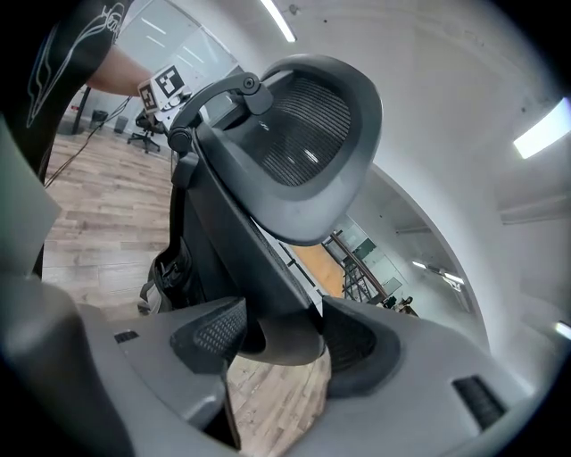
Point (x=383, y=163) appears at a camera distance of 1.64 metres.
The straight-line distance between point (x=383, y=163) and point (x=319, y=269) is 1.84 metres.
Point (x=319, y=269) sits 1.21 metres from the camera.
